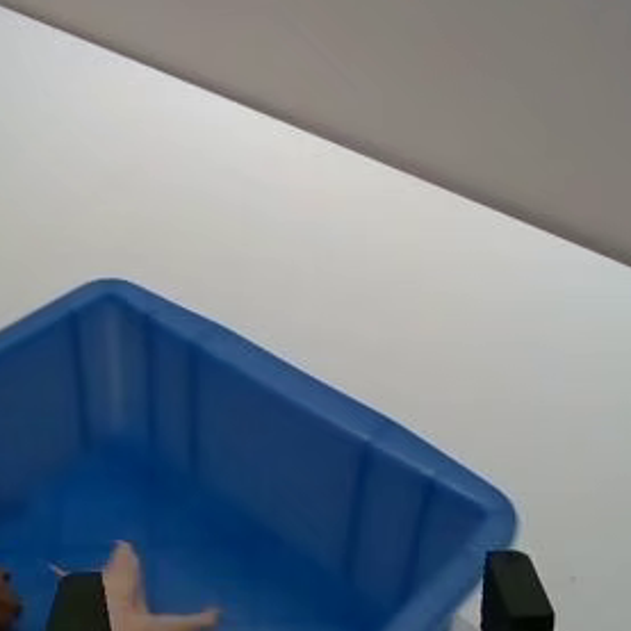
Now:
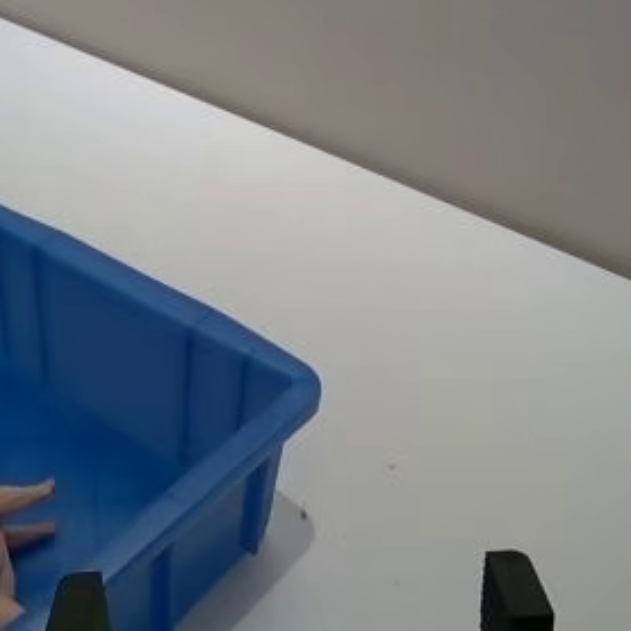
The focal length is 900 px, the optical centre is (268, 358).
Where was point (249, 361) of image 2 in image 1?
[434, 484]
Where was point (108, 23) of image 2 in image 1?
[239, 64]
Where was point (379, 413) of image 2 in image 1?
[556, 512]
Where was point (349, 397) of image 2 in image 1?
[522, 493]
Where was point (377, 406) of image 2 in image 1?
[553, 504]
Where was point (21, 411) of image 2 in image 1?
[172, 510]
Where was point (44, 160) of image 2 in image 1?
[179, 216]
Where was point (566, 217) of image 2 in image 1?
out of view
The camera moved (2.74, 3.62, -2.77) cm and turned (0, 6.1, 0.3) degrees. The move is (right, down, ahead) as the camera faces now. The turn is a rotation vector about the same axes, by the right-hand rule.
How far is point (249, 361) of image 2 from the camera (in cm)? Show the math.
In image 1: (434, 484)
Lens distortion: small
With the camera's turn undone = (434, 484) rotated by (0, -6.1, -0.3) degrees = (337, 482)
Shift in y = 482 - 361 = 121 px
Pixels from centre = 482 - 358 = 124 px
Depth = (focal length · move down - pixels from centre · move ahead) / shift = (900 · 3.62 - 124 · (-2.77)) / 121 = (3258 - (-343.48)) / 121 = 3601.48 / 121 = 29.8 cm
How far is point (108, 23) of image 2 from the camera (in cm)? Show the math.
In image 1: (239, 64)
Lens distortion: small
With the camera's turn undone = (239, 64) rotated by (0, -6.1, -0.3) degrees = (141, 62)
Shift in y = 62 - 23 = 39 px
Pixels from centre = 62 - 358 = -296 px
Depth = (focal length · move down - pixels from centre · move ahead) / shift = (900 · 3.62 - (-296) · (-2.77)) / 39 = (3258 - 819.92) / 39 = 2438.08 / 39 = 62.5 cm
